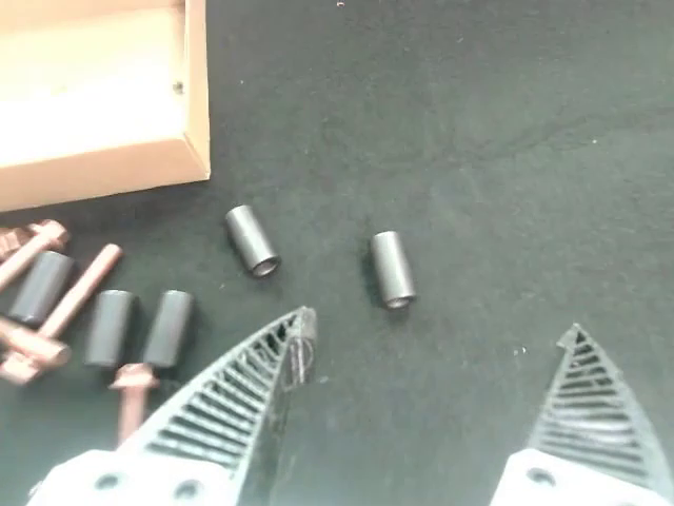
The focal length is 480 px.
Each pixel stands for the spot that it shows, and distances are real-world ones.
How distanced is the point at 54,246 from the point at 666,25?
389mm

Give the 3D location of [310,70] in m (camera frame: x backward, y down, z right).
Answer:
(-0.313, -0.115, -0.014)

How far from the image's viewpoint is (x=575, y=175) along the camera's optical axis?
262 mm

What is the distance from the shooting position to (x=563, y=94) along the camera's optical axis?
0.284 m

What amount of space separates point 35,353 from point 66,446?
47mm

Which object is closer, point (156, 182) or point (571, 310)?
point (571, 310)

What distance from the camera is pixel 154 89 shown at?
31.0 cm

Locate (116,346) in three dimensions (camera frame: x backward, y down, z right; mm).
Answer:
(-233, 49, -105)

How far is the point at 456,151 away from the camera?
276 millimetres

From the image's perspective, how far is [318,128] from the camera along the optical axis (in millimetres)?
293

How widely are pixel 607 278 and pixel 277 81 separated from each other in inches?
8.80

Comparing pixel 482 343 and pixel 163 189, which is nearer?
pixel 482 343

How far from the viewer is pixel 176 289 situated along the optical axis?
25.6cm

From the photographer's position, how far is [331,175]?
27.7cm

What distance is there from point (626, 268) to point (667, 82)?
4.95 inches

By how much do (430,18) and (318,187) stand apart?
0.147 meters

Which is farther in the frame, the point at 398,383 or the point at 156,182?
the point at 156,182

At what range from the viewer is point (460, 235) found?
0.254 m

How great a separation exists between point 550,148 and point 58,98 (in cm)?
30.8

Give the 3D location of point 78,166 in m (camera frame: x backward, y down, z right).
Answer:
(-0.255, -0.042, -0.135)

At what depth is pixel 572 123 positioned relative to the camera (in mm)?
275
